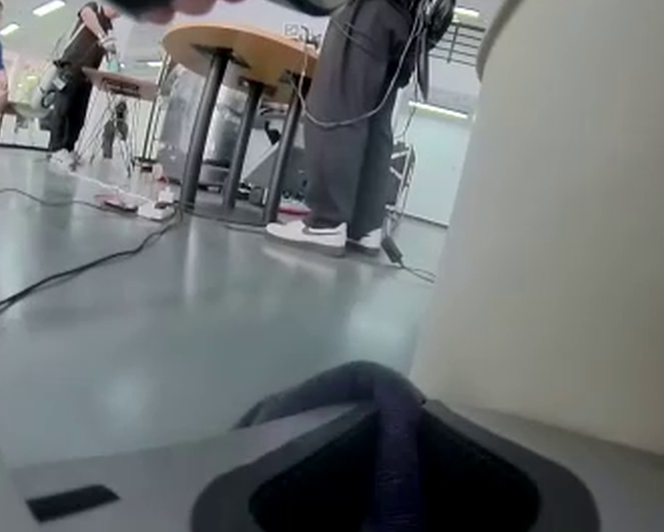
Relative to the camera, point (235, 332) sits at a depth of 47 centimeters.
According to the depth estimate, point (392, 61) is 96 centimeters from the camera.
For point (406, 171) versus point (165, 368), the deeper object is point (406, 171).
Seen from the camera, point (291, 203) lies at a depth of 216 centimeters.
